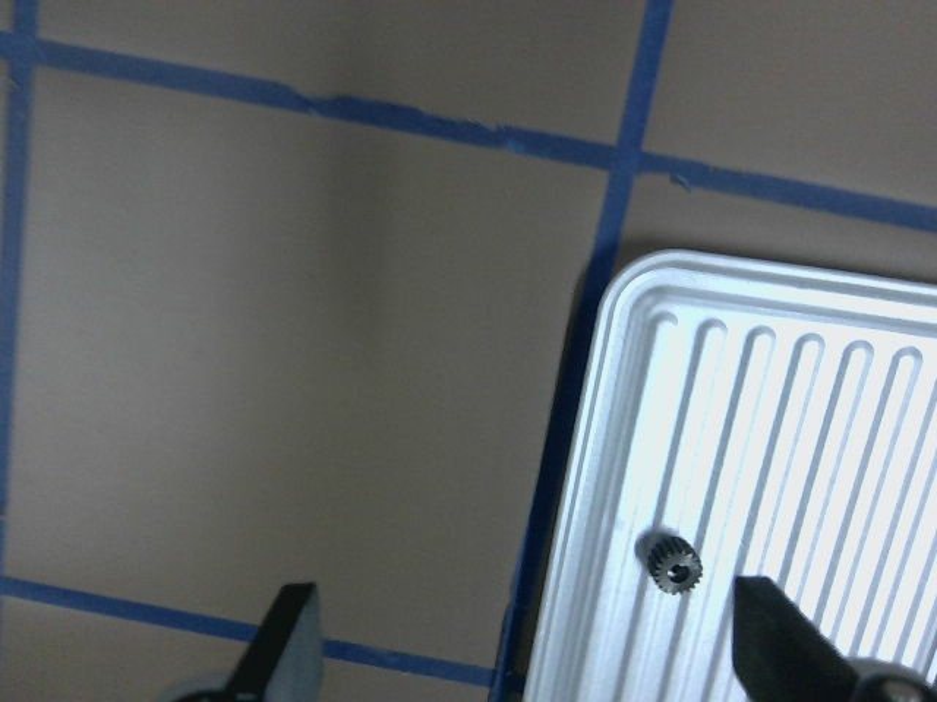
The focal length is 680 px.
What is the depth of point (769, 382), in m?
0.281
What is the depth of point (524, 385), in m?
0.287
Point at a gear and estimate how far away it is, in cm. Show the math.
Position in the image: (675, 566)
Endpoints: (658, 542), (689, 588)
Size in the image = sqrt((689 - 658)^2 + (588 - 542)^2) = 55 px
Real size ≈ 2.3 cm
Distance = focal length * real size / size in the image = 680 * 2.3 / 55 = 28.4 cm
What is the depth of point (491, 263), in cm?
27.7
